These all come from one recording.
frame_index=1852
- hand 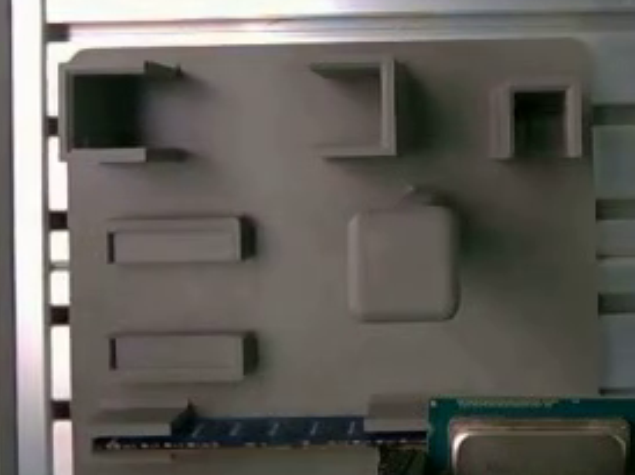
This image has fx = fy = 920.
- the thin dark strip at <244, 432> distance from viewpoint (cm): 38.9
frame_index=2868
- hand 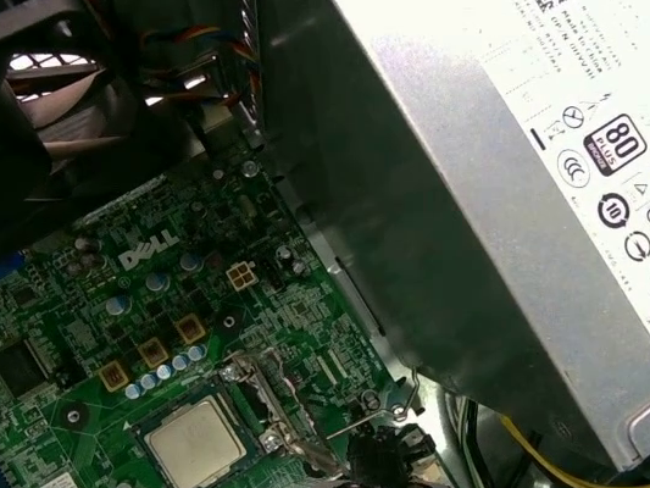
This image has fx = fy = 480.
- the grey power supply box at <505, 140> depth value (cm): 8.8
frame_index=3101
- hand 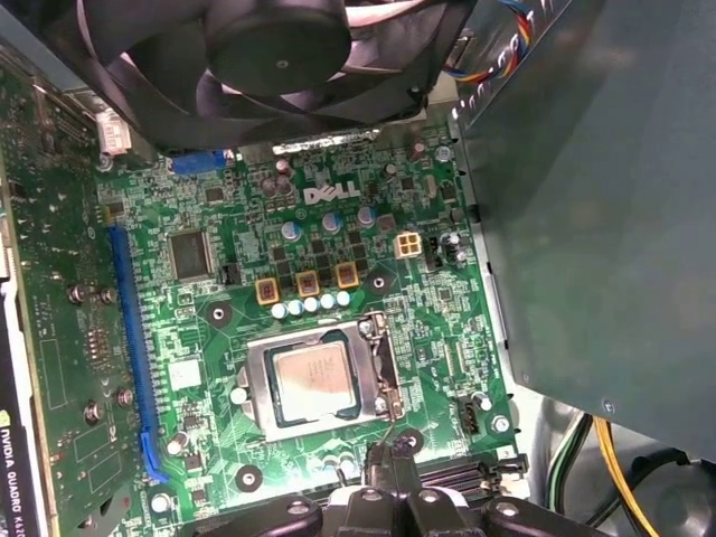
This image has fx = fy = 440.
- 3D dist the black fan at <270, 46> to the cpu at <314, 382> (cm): 13.8
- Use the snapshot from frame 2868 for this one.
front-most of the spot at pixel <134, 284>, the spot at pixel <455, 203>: spot at pixel <455, 203>
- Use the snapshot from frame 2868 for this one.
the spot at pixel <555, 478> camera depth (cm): 18.0
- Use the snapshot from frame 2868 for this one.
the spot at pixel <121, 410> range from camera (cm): 20.8
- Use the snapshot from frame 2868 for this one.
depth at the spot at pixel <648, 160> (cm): 9.1
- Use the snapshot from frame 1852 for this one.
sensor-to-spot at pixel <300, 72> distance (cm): 38.3
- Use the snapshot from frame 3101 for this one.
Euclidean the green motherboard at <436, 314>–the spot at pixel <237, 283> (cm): 9.4
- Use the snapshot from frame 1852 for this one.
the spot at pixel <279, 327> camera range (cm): 39.5
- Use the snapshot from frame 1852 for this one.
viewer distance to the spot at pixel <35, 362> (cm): 42.3
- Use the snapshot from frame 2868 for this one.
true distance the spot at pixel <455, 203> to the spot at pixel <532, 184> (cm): 1.5
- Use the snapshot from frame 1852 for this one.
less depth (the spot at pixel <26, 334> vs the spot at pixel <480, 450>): spot at pixel <480, 450>
